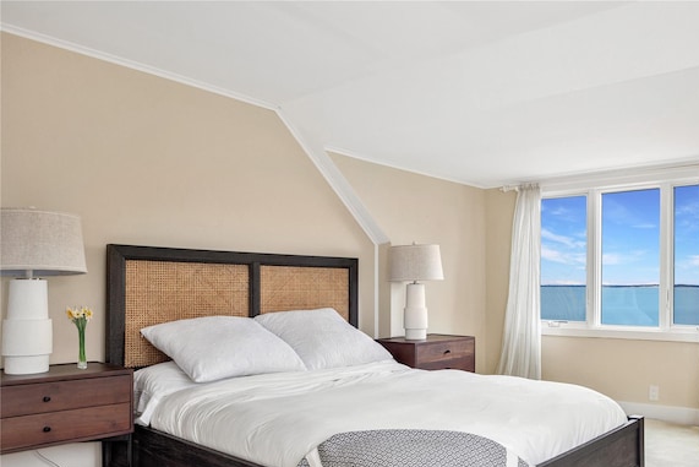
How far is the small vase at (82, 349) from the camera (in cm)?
296.3
